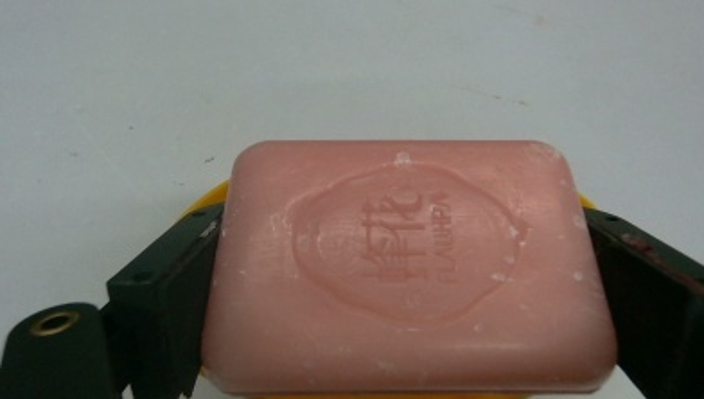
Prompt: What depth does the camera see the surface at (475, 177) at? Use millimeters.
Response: 77 millimeters

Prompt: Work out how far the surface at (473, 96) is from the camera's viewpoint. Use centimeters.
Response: 20.5 centimeters

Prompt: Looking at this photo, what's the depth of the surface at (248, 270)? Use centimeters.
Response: 7.1 centimeters

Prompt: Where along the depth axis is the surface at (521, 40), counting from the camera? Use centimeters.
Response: 22.7 centimeters

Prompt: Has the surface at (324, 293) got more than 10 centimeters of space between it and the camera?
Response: no

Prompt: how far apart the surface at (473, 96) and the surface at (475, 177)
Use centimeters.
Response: 14.4 centimeters

